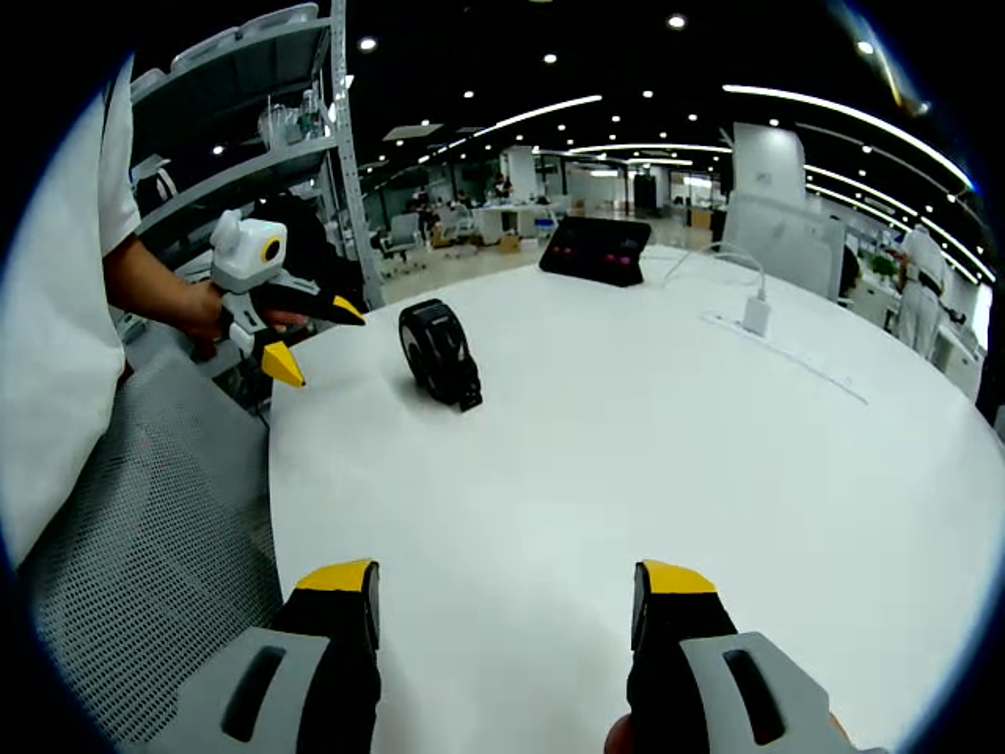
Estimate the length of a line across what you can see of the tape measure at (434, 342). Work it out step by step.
Physical size: about 10.5 cm
Edge pixels: (419, 302), (457, 405)
Size in pixels = sqrt((457 - 419)^2 + (405 - 302)^2) = 110 px
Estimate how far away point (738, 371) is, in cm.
29.1
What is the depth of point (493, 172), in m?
4.86
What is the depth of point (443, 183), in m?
4.84
